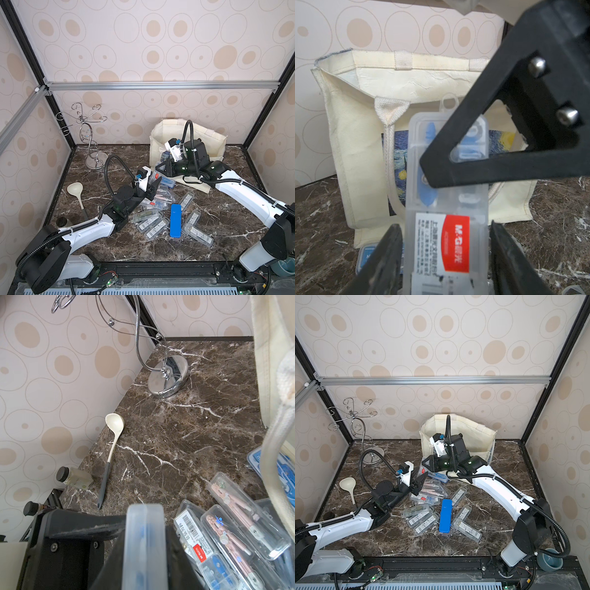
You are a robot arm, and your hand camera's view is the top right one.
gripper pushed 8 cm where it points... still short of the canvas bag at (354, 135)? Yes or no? Yes.
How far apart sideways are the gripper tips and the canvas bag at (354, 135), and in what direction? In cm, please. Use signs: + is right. -11.9
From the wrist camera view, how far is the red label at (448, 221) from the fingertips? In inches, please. 0.4
